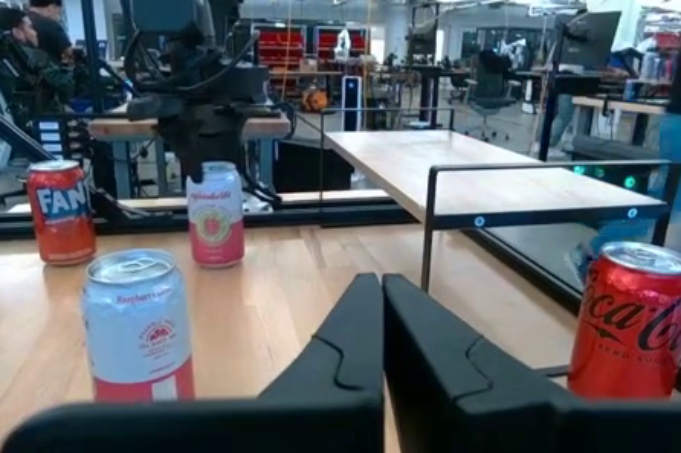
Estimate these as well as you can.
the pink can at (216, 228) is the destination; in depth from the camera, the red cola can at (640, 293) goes farther
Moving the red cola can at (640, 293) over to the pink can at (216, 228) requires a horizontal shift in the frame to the left.
